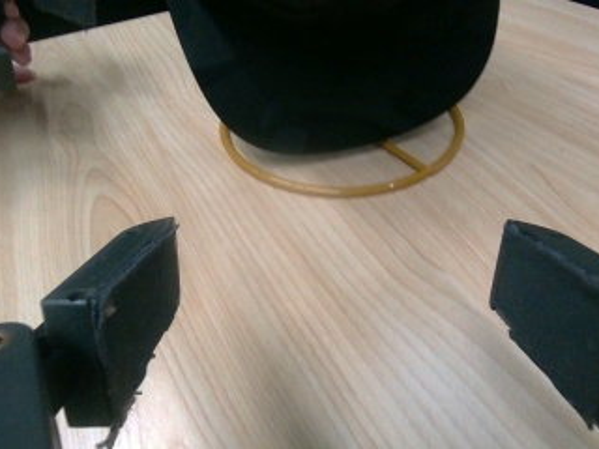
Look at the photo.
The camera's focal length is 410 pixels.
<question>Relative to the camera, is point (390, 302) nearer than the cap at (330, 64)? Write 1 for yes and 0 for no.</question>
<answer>1</answer>
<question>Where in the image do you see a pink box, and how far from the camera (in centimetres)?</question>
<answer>not in frame</answer>
